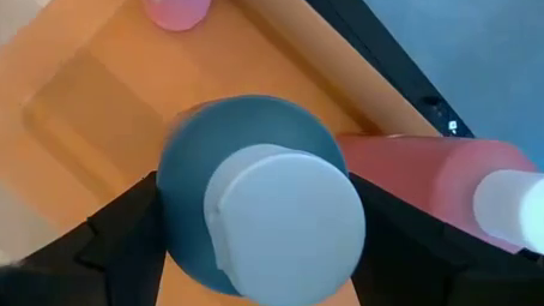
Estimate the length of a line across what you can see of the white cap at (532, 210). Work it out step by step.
Real span ≈ 2.6 cm
Edges: (525, 247), (540, 173)
Span in the image = √((540 − 525)² + (247 − 173)²) = 76 px
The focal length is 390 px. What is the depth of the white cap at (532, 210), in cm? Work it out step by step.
Depth = focal length × real span ÷ span in the image = 390 × 2.6 ÷ 76 = 13.3 cm
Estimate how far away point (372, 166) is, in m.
0.214
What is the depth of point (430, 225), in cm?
7.3
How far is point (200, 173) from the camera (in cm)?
8.5
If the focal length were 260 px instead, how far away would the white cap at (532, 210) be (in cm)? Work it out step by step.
Depth = focal length × real span ÷ span in the image = 260 × 2.6 ÷ 76 = 8.9 cm
